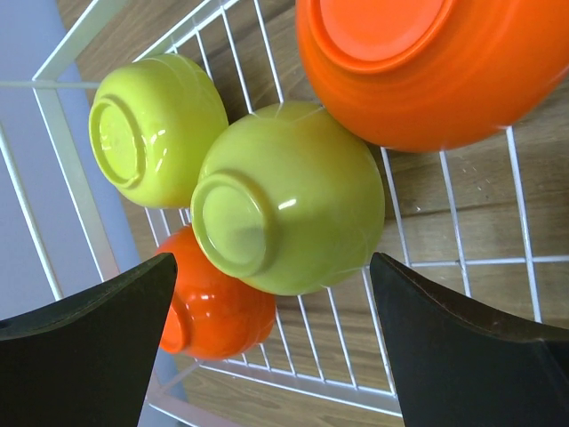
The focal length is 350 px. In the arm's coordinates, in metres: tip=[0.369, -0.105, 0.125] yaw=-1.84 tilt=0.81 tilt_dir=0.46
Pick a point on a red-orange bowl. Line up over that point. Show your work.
Red-orange bowl: at (218, 307)
Going straight down, the gripper lands at: (288, 252)
Offset right in the image ≈ -0.067 m
Offset up in the image ≈ -0.060 m
Image right, in the arm's axes = (cos(yaw), sin(yaw)) = (cos(-1.84), sin(-1.84)) = (-0.266, -0.964)
Image up, in the arm's axes = (-sin(yaw), cos(yaw)) = (0.964, -0.266)
Move = offset right × image right + offset up × image up = -0.067 × (-0.266, -0.964) + (-0.060) × (0.964, -0.266) = (-0.040, 0.081) m
Goal = tip + move = (0.369, -0.105) + (-0.040, 0.081) = (0.329, -0.024) m
Length of the move = √((-0.040)² + 0.081²) = 0.090 m
Lined up before the move (within 0.02 m)? 0.090 ≥ 0.02, so no
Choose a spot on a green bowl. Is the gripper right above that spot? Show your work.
Green bowl: at (284, 209)
Going straight down, the gripper lands at: (288, 252)
Offset right in the image ≈ -0.002 m
Offset up in the image ≈ 0.020 m
Image right, in the arm's axes = (cos(yaw), sin(yaw)) = (cos(-1.84), sin(-1.84)) = (-0.266, -0.964)
Image up, in the arm's axes = (-sin(yaw), cos(yaw)) = (0.964, -0.266)
Move = offset right × image right + offset up × image up = -0.002 × (-0.266, -0.964) + 0.020 × (0.964, -0.266) = (0.020, -0.003) m
Goal = tip + move = (0.369, -0.105) + (0.020, -0.003) = (0.389, -0.108) m
Length of the move = √(0.020² + (-0.003)²) = 0.02022 m
Lined up (within 0.02 m)? 0.02022 ≥ 0.02, so no
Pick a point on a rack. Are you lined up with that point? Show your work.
Rack: at (53, 133)
Going straight down, the gripper lands at: (288, 252)
Offset right in the image ≈ -0.200 m
Offset up in the image ≈ 0.047 m
Image right, in the arm's axes = (cos(yaw), sin(yaw)) = (cos(-1.84), sin(-1.84)) = (-0.266, -0.964)
Image up, in the arm's axes = (-sin(yaw), cos(yaw)) = (0.964, -0.266)
Move = offset right × image right + offset up × image up = -0.200 × (-0.266, -0.964) + 0.047 × (0.964, -0.266) = (0.099, 0.180) m
Goal = tip + move = (0.369, -0.105) + (0.099, 0.180) = (0.468, 0.075) m
Length of the move = √(0.099² + 0.180²) = 0.205 m
Lined up (within 0.02 m)? 0.205 ≥ 0.02, so no
